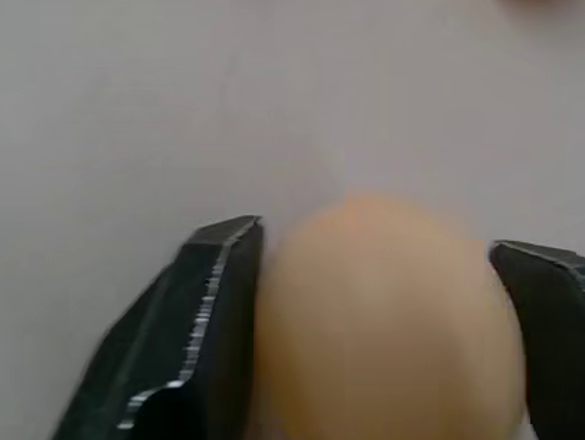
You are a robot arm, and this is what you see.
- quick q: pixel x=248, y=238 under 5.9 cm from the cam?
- No
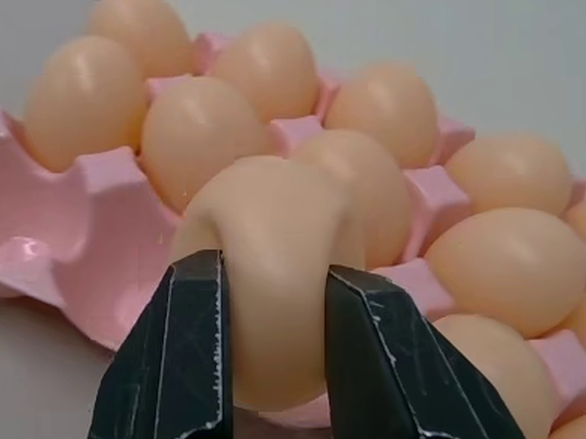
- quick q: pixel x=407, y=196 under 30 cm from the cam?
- Yes
